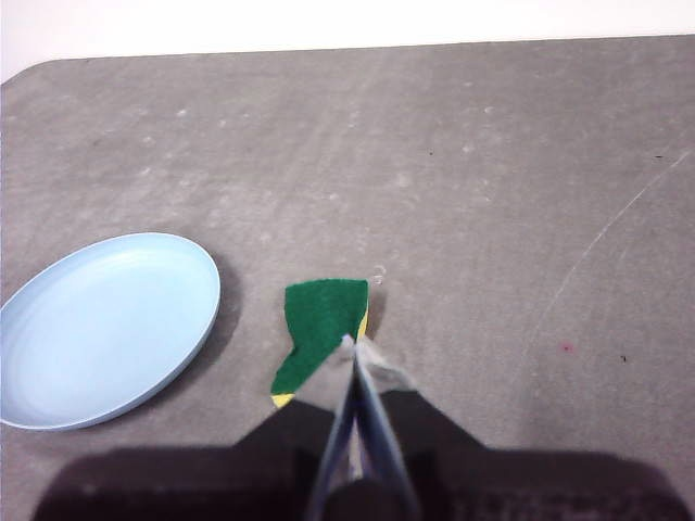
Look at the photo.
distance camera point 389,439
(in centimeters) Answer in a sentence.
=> Point 389,439 sits 8.3 cm from the camera.
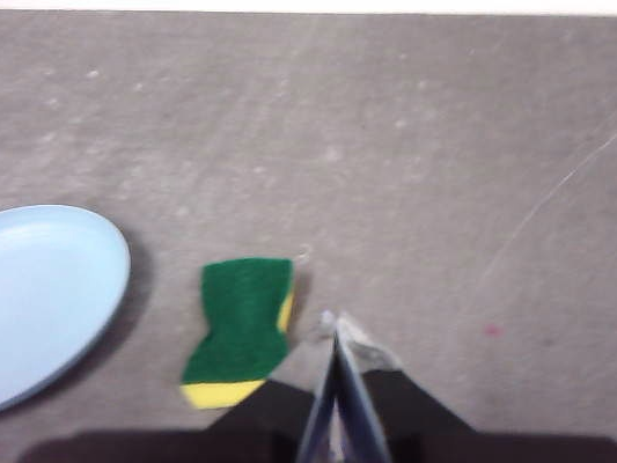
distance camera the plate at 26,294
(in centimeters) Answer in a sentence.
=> The plate at 26,294 sits 42.7 cm from the camera.
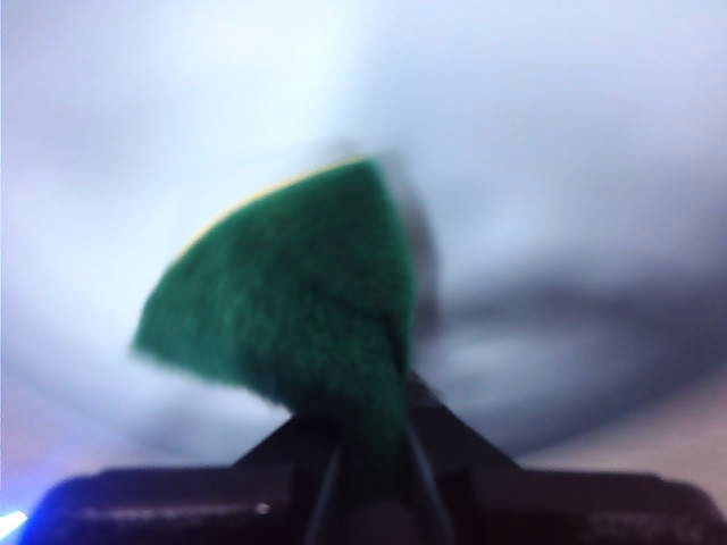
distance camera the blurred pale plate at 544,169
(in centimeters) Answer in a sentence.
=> The blurred pale plate at 544,169 sits 15.7 cm from the camera.
